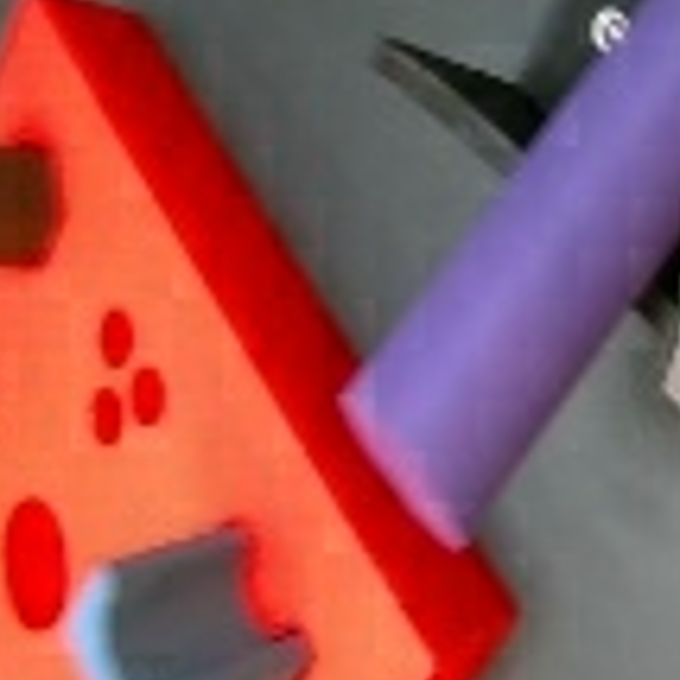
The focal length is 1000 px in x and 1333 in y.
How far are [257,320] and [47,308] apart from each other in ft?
0.282

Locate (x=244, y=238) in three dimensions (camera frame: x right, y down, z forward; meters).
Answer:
(-0.032, -0.026, 0.337)

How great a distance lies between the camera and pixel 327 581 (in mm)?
281

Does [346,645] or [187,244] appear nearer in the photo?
[346,645]

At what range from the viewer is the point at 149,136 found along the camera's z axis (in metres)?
0.341

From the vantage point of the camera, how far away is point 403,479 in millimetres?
198

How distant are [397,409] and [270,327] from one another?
13.4 centimetres

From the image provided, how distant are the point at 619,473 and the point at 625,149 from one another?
0.351 feet

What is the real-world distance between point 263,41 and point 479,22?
0.287 ft

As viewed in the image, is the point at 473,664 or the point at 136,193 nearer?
the point at 473,664

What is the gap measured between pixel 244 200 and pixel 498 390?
18.5cm

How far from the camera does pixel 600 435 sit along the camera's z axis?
0.929 feet

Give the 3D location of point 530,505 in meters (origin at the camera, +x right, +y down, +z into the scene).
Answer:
(0.057, 0.037, 0.297)

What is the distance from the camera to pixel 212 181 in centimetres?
34.9

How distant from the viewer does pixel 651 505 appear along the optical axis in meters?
0.275

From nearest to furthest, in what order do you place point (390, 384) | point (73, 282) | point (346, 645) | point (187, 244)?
point (390, 384) < point (346, 645) < point (187, 244) < point (73, 282)

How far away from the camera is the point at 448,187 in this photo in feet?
1.023

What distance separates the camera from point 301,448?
28.6cm

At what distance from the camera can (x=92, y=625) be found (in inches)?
10.39

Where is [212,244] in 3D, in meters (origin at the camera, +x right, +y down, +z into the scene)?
(-0.040, -0.023, 0.323)

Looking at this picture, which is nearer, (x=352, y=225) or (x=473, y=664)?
(x=473, y=664)

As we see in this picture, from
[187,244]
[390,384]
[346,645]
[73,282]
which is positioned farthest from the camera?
[73,282]
